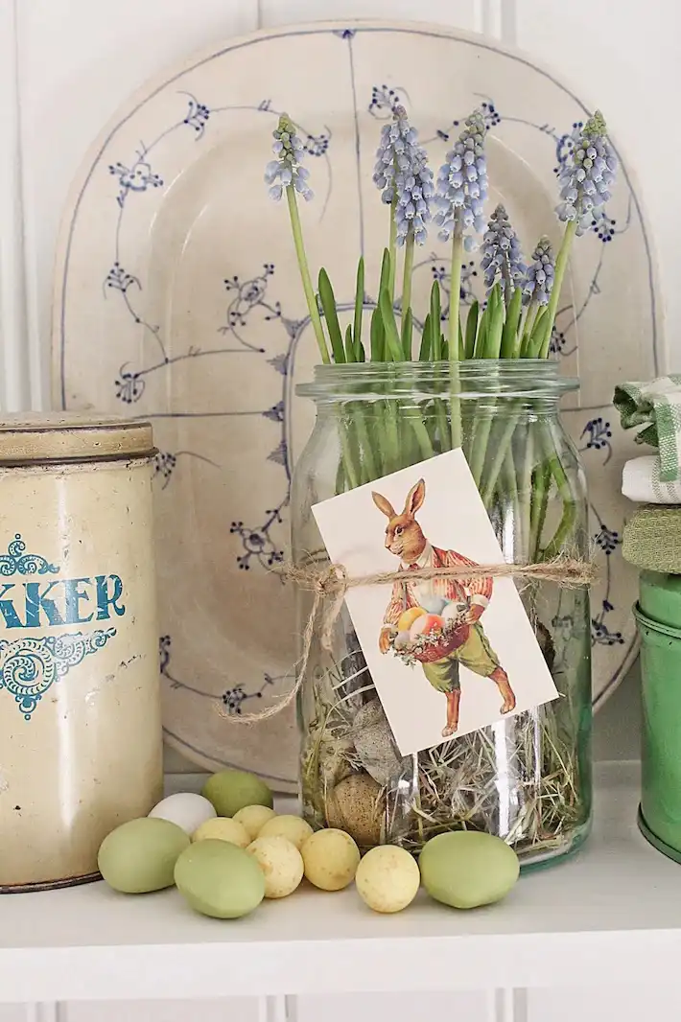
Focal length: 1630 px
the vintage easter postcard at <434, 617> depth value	0.777 metres
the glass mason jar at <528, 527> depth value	0.802 metres
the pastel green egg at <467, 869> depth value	0.743 metres
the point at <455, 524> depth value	0.775 metres
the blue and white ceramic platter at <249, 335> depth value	0.939 metres
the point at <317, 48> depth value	0.929 metres
